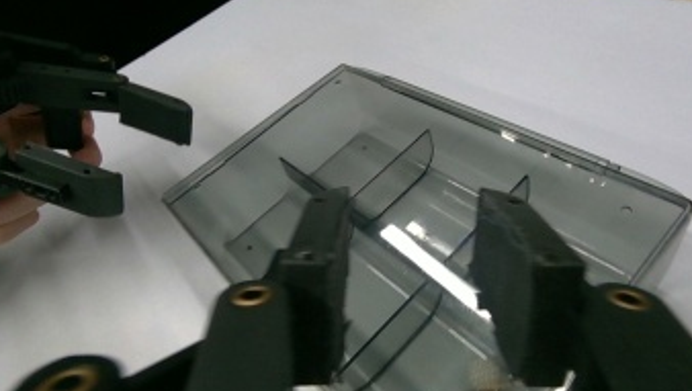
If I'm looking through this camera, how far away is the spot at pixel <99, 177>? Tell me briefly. Roughly 187 mm from the viewpoint.
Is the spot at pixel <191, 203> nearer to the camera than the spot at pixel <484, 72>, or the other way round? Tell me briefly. The spot at pixel <191, 203>, I think.
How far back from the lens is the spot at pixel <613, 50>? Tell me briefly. Around 262 mm.
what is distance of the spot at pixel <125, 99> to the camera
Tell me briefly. About 243 mm from the camera.
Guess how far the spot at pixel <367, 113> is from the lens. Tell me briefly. The spot at pixel <367, 113> sits about 277 mm away.
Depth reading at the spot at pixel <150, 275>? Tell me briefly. Roughly 264 mm from the viewpoint.
